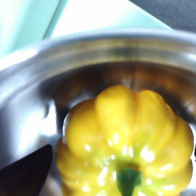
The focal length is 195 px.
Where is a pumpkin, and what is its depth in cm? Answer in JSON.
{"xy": [126, 167], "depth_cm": 9.6}
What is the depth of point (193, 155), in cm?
11.0
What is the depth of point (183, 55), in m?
0.158
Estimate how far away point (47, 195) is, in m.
0.159
